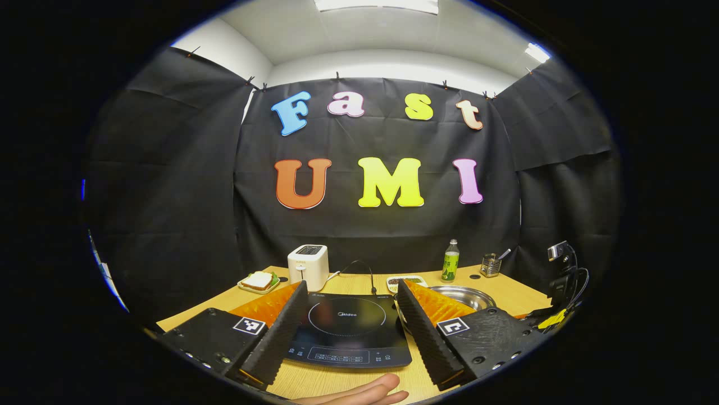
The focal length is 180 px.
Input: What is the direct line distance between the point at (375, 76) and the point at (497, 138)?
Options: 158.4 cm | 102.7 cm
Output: 102.7 cm
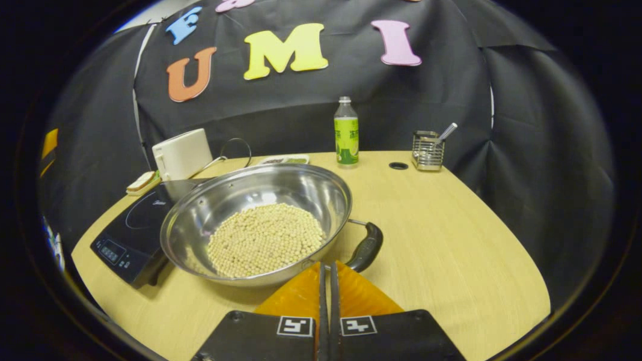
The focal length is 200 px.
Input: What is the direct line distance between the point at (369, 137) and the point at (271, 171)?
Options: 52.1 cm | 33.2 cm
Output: 52.1 cm
